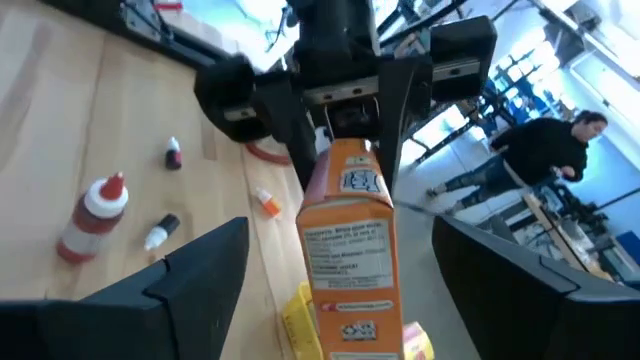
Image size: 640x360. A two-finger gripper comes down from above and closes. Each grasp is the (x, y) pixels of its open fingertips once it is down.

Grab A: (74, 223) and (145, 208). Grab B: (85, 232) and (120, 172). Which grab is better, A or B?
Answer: B

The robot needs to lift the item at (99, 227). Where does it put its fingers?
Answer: [[56, 186], [148, 214]]

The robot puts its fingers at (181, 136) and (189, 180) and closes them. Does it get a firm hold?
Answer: No

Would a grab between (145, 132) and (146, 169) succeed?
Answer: No

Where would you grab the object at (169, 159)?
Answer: [[156, 152], [184, 156]]

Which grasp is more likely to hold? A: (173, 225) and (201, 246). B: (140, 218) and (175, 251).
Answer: B

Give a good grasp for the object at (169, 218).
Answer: [[144, 223], [173, 245]]

